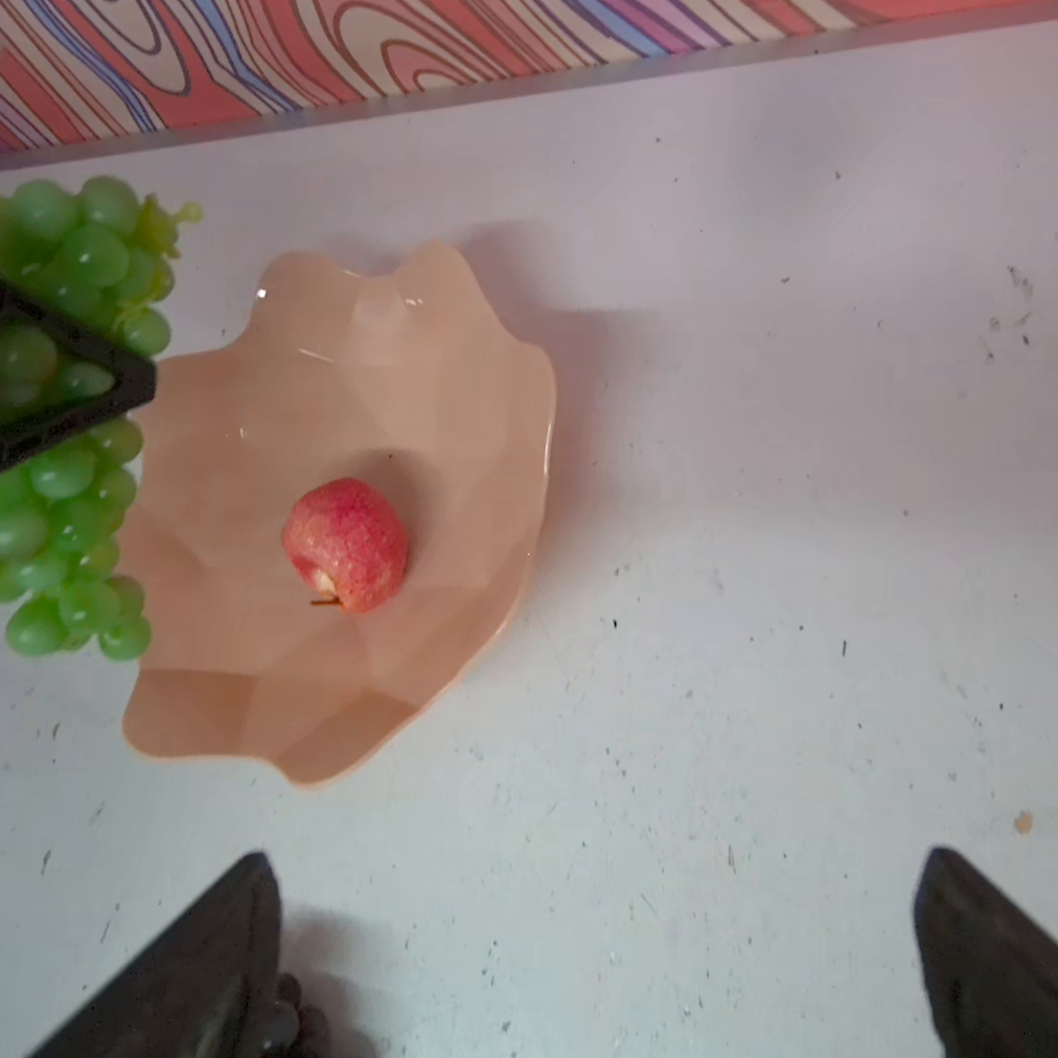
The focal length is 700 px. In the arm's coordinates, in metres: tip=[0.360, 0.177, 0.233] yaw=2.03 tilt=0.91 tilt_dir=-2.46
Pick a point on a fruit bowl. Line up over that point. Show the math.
Fruit bowl: at (378, 384)
Spot straight below the gripper: (732, 838)
Gap right in the image ≈ -0.174 m
Gap up in the image ≈ 0.218 m
Image right, in the arm's axes = (cos(yaw), sin(yaw)) = (cos(2.03), sin(2.03)) = (-0.443, 0.896)
Image up, in the arm's axes = (-sin(yaw), cos(yaw)) = (-0.896, -0.443)
Move = gap right × image right + gap up × image up = -0.174 × (-0.443, 0.896) + 0.218 × (-0.896, -0.443) = (-0.118, -0.252) m
Goal = tip + move = (0.360, 0.177) + (-0.118, -0.252) = (0.242, -0.075) m
Distance to move = √((-0.118)² + (-0.252)²) = 0.278 m
Already lined up (within 0.02 m)? 0.278 ≥ 0.02, so no
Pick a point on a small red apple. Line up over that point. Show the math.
Small red apple: at (344, 528)
Spot straight below the gripper: (732, 838)
Gap right in the image ≈ -0.161 m
Gap up in the image ≈ 0.124 m
Image right, in the arm's axes = (cos(yaw), sin(yaw)) = (cos(2.03), sin(2.03)) = (-0.443, 0.896)
Image up, in the arm's axes = (-sin(yaw), cos(yaw)) = (-0.896, -0.443)
Move = gap right × image right + gap up × image up = -0.161 × (-0.443, 0.896) + 0.124 × (-0.896, -0.443) = (-0.040, -0.199) m
Goal = tip + move = (0.360, 0.177) + (-0.040, -0.199) = (0.320, -0.022) m
Distance to move = √((-0.040)² + (-0.199)²) = 0.203 m
Already lined up (within 0.02 m)? 0.203 ≥ 0.02, so no
